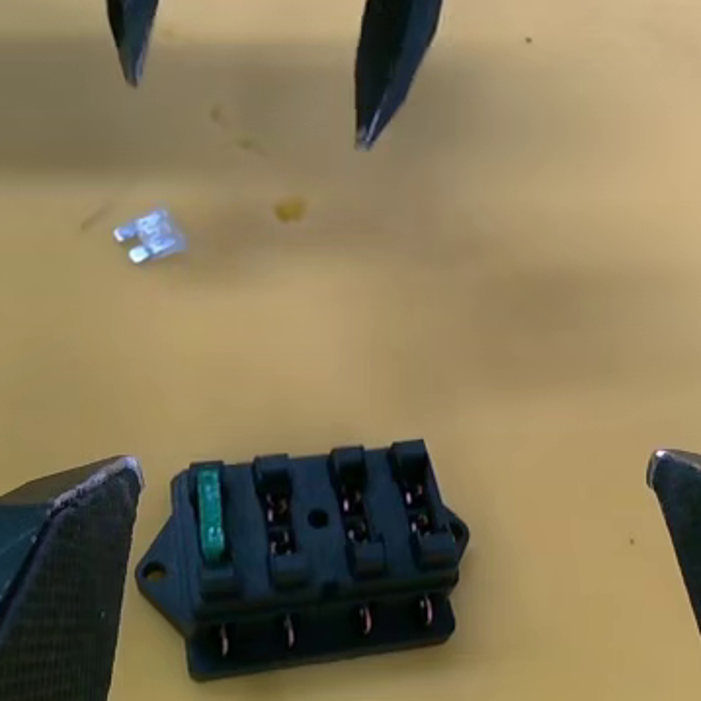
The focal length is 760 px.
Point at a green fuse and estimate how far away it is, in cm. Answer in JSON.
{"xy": [211, 512], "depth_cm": 16.1}
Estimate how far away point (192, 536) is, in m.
0.168
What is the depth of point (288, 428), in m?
0.210
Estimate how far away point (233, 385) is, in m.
0.214
